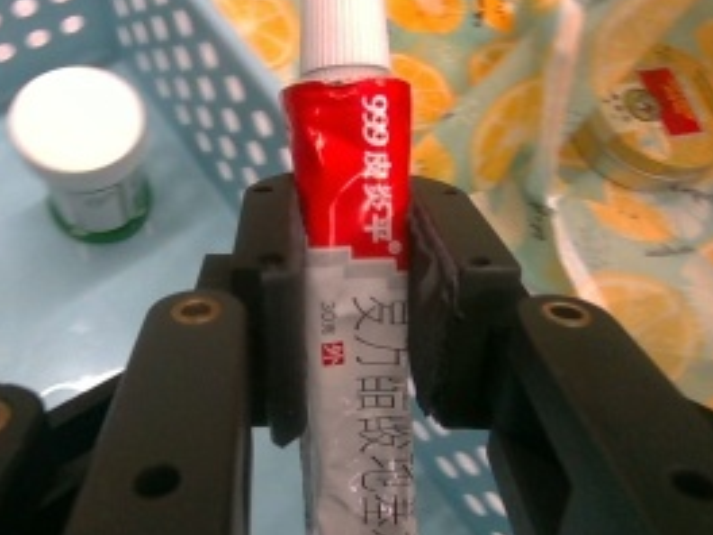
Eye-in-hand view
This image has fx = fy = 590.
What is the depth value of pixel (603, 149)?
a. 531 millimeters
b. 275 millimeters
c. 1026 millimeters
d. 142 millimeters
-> b
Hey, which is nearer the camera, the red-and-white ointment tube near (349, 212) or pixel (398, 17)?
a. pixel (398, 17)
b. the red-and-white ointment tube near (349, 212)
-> b
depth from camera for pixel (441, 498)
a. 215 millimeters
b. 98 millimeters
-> a
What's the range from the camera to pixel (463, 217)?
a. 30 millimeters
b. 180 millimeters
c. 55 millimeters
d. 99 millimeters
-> d
